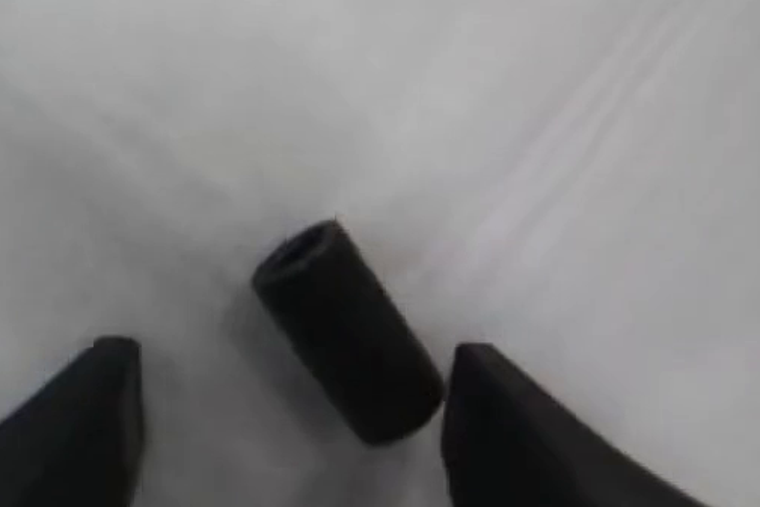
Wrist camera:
[request] Tell me how long the black sleeve @ (346, 334) is, end to end. A rough figure will do.
[reply] 3 centimetres
[request] is the black sleeve @ (346, 334) thinner than 3 centimetres across
A) Yes
B) No
[reply] A
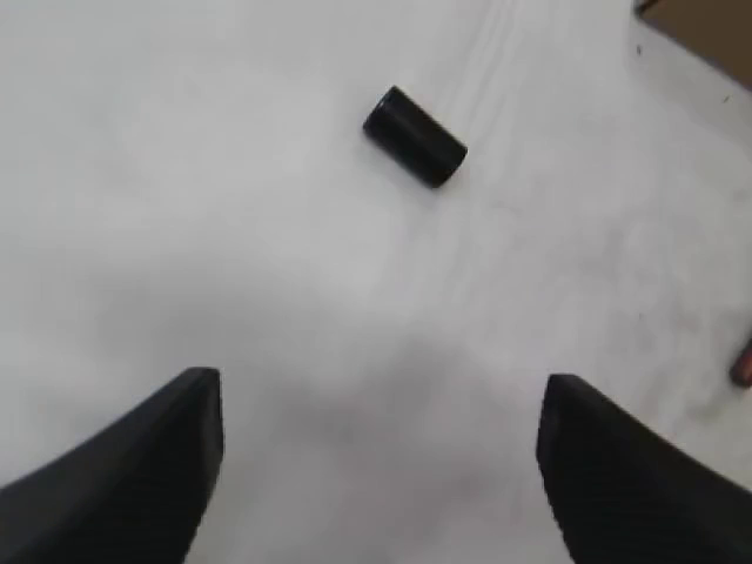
[request] Tell me how long the lone black sleeve @ (414, 138) is, end to end.
A) 6 centimetres
B) 3 centimetres
C) 9 centimetres
D) 2 centimetres
[reply] B
[request] is the lone black sleeve @ (414, 138) thinner than 4 centimetres across
A) Yes
B) No
[reply] A
